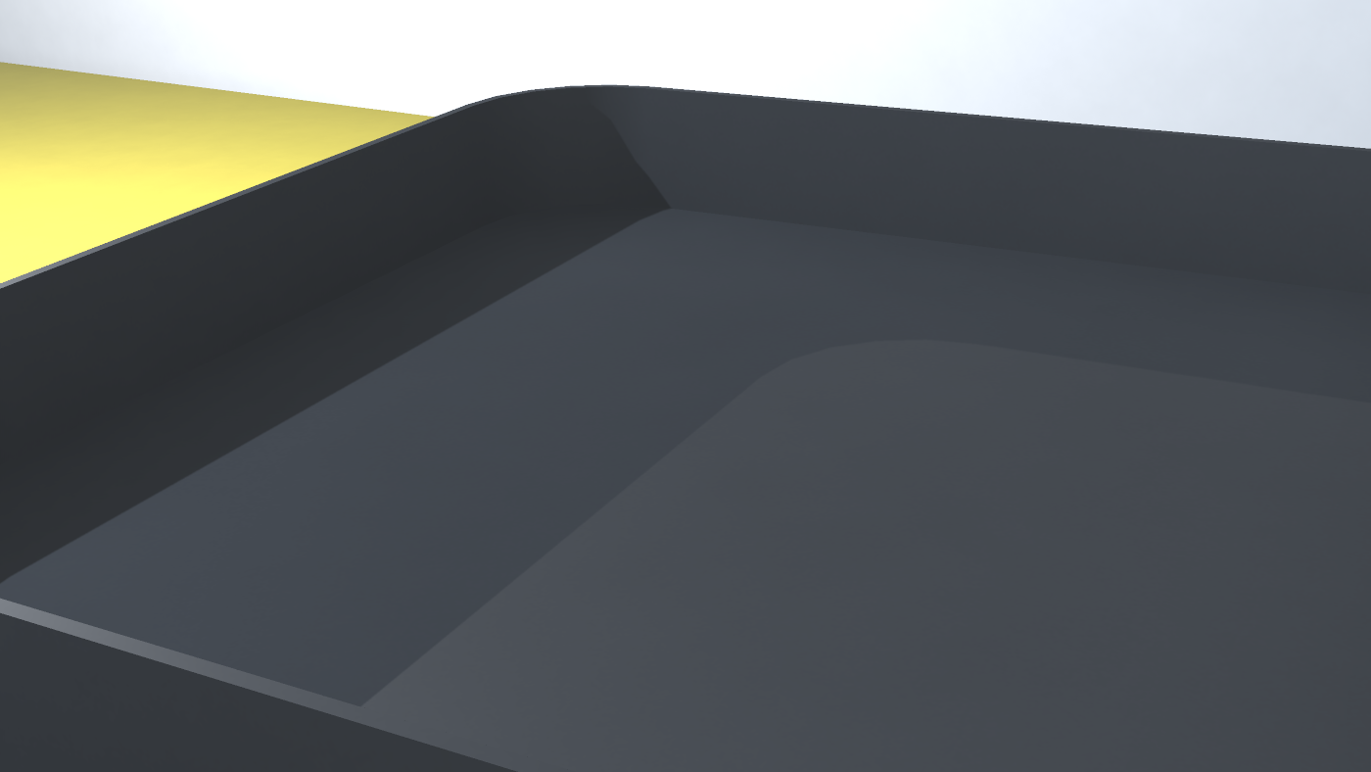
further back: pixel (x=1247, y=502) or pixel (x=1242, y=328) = pixel (x=1242, y=328)
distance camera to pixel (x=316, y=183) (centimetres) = 31.9
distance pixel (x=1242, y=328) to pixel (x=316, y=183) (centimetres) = 17.6
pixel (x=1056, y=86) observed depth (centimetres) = 239.5
